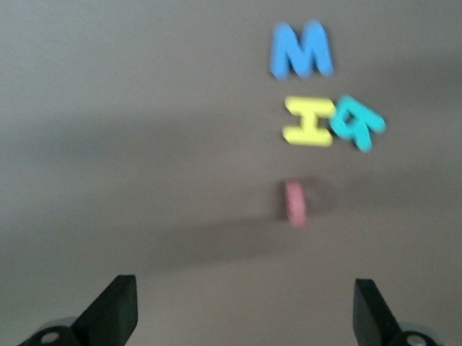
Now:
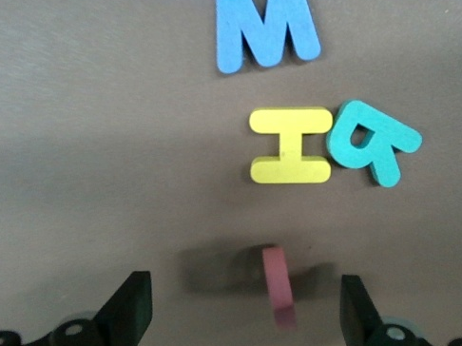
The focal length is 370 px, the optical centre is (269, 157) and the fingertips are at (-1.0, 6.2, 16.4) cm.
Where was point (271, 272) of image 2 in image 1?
[292, 198]
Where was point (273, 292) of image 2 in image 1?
[292, 209]
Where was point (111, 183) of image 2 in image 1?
[195, 139]
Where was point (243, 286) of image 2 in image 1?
[272, 205]
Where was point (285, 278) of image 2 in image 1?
[301, 202]
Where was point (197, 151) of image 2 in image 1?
[252, 121]
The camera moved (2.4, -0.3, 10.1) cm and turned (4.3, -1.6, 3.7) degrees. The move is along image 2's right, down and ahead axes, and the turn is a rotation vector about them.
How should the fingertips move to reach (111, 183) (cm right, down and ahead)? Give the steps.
Same point in image 1: (195, 139)
Lens distortion: small
Without the rotation = (195, 139) rotated by (-4.3, 1.6, -3.7) degrees = (206, 171)
Disparity in x = 206 − 111 = 95 px
Pixels from centre = 206 − 269 = -63 px
Depth = (focal length × move right − pixels from centre × move ahead) / disparity = (370 × 2.4 − (-63) × 10.1) / 95 = (888 − (-636.3)) / 95 = 1524.3 / 95 = 16.0 cm
Right of the camera = (x − centre x) × depth / focal length = (111 − 269) × 16.0 / 370 = -6.8 cm
Down from the camera = (y − centre y) × depth / focal length = (183 − 157) × 16.0 / 370 = 1.1 cm
Offset = (right, down, depth) − fingertips = (-6.8, 1.1, 16.0) − (-1.0, 6.2, 16.4) = (-5.8, -5.1, -0.4) cm
Would closing now pinch that exact spot? no
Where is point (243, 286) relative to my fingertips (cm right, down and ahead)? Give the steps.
Same point in image 1: (272, 205)
Lens distortion: small
Without the rotation = (272, 205) rotated by (-4.3, 1.6, -3.7) degrees = (286, 233)
Disparity in y = 233 − 286 = -53 px
Pixels from centre = 233 − 157 = 76 px
Depth = (focal length × move down − pixels from centre × move ahead) / disparity = (370 × (-0.3) − 76 × 10.1) / (-53) = (-111 − 767.6) / (-53) = -878.6 / (-53) = 16.6 cm
Right of the camera = (x − centre x) × depth / focal length = (243 − 269) × 16.6 / 370 = -1.2 cm
Down from the camera = (y − centre y) × depth / focal length = (286 − 157) × 16.6 / 370 = 5.8 cm
Offset = (right, down, depth) − fingertips = (-1.2, 5.8, 16.6) − (-1.0, 6.2, 16.4) = (-0.2, -0.4, 0.2) cm
Would closing now pinch that exact spot? yes
